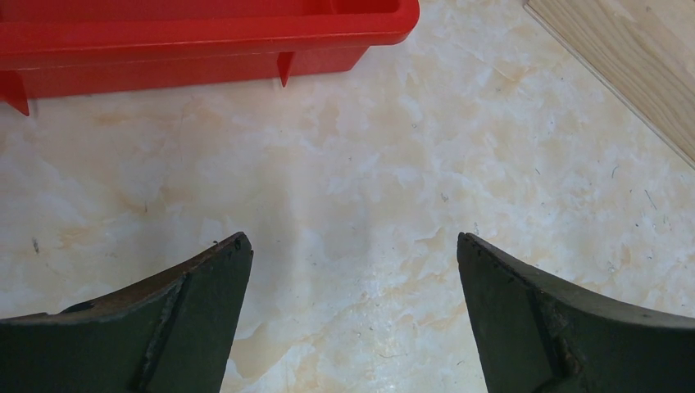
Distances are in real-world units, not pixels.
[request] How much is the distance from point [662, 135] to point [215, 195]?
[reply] They're about 466 mm apart.
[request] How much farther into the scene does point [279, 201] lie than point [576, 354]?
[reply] I'd say 168 mm.
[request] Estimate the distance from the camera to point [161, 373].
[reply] Somewhere near 78 mm.
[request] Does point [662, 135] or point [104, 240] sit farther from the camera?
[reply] My answer is point [662, 135].
